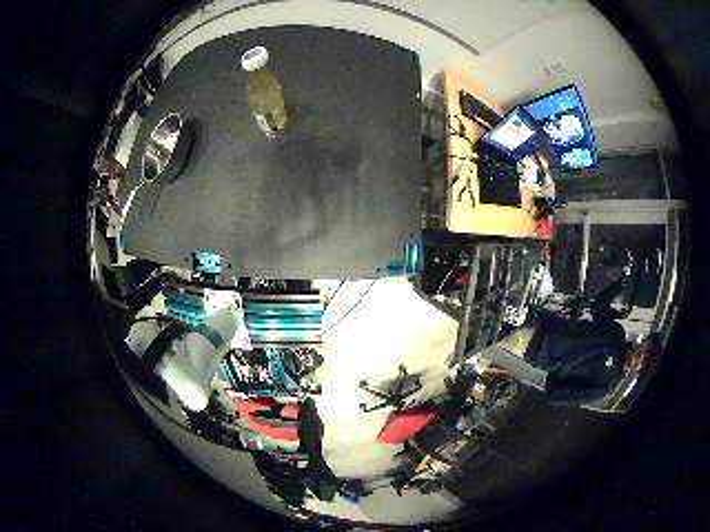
**Can you tell how far the black table located at x=333, y=165 is from the camera? Answer in cm. It may not be in the frame, in which case answer "absent".**
38 cm

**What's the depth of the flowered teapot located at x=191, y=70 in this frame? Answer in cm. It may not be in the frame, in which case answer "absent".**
absent

